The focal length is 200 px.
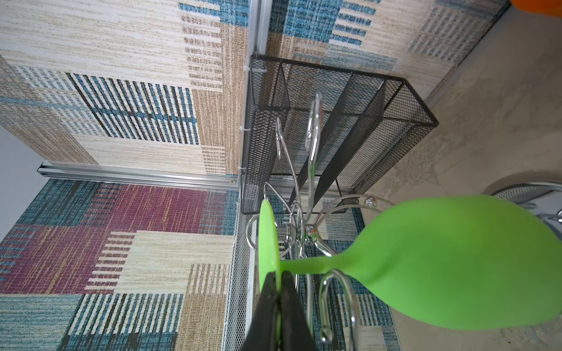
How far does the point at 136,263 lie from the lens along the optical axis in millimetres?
491

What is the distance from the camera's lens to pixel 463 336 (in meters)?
0.329

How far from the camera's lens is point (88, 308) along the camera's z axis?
16.85 inches

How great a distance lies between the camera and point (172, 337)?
1.418 feet

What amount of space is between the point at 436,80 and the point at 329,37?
25.2 cm

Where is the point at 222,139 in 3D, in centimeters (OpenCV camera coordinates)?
(-14.5, -8.3, 51.7)

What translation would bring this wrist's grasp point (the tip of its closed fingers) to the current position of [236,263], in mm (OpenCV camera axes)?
(-106, 163, 407)

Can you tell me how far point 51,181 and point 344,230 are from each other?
0.886 meters

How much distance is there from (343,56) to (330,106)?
10.5 centimetres

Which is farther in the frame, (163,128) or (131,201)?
(131,201)

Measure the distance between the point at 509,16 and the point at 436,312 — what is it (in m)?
0.444

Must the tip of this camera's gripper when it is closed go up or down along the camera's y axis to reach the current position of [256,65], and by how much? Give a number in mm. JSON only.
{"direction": "up", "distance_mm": 219}

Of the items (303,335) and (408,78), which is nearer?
(303,335)

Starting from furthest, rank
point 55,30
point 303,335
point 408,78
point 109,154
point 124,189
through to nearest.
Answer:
point 124,189 → point 109,154 → point 408,78 → point 55,30 → point 303,335

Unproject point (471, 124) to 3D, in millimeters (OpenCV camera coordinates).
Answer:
(338, -80, 343)

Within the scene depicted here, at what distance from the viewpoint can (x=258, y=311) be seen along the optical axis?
0.070 m

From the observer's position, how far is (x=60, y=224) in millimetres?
504

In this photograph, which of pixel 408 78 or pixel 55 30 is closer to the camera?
pixel 55 30

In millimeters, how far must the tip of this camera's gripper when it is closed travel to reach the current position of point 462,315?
119

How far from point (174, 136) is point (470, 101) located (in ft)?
2.035

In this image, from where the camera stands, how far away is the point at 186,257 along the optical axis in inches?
20.64

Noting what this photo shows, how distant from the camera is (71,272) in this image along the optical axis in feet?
1.497

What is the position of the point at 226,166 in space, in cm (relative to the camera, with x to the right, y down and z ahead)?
(-15.5, -2.1, 60.3)

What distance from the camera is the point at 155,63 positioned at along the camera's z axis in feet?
1.184

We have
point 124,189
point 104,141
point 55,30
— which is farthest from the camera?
point 124,189

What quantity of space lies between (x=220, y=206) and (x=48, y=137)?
17.45 inches

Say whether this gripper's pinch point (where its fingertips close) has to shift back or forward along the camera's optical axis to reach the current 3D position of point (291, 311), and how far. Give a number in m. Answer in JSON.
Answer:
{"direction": "back", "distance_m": 0.026}
